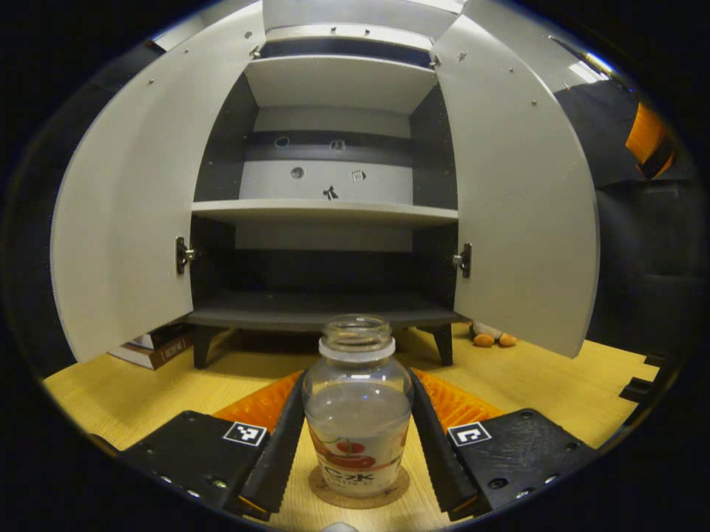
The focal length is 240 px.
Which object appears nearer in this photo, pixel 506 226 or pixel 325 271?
pixel 506 226

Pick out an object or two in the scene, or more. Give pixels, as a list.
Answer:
- grey cabinet [330,214]
- round cork coaster [360,503]
- clear bottle [357,413]

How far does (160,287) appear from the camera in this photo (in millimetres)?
228

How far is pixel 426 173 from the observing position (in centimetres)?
50.3

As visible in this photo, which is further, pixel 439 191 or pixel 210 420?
pixel 439 191

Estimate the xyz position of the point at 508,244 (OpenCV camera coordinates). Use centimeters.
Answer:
(19.5, -3.1, 25.2)

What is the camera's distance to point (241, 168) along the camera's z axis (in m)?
0.515

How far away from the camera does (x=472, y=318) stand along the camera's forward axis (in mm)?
321

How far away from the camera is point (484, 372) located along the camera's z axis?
35.9cm

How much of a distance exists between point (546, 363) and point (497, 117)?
55.3cm

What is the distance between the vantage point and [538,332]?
0.193m

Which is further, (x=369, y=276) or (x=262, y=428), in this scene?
(x=369, y=276)

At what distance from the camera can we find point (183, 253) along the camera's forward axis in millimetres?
282

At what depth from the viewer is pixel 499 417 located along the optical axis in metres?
0.064

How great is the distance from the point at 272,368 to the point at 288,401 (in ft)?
1.132

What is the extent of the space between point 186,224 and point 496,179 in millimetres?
459

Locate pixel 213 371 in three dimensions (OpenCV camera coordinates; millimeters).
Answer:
(-264, 221, 336)

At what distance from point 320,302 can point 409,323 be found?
0.614 feet
